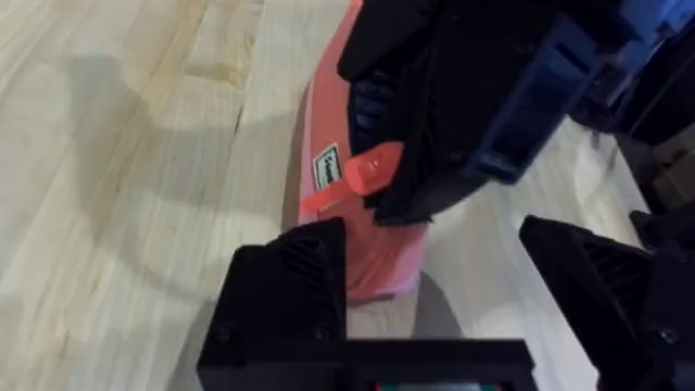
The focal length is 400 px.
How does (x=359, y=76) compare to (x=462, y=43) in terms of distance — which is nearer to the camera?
(x=462, y=43)

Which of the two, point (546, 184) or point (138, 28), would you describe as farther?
point (546, 184)

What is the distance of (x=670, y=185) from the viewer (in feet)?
6.058

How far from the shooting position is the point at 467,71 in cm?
12.4

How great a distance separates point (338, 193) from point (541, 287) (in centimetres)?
22.1

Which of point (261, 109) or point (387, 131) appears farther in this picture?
point (261, 109)

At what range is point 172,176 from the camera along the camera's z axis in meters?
0.253

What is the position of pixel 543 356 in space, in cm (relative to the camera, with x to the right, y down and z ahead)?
(14.4, 11.3, 28.6)

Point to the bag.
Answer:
[325,120]

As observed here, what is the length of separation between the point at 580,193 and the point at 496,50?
0.356 meters

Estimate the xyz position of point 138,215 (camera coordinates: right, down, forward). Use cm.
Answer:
(-12.1, 0.9, 23.2)

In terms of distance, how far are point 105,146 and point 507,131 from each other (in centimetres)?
23.5

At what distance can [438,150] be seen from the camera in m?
0.133

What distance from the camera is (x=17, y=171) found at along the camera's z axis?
0.220 meters

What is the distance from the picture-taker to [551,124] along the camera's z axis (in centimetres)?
12.4

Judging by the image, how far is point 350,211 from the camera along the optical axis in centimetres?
18.8

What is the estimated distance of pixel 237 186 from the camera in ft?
0.873
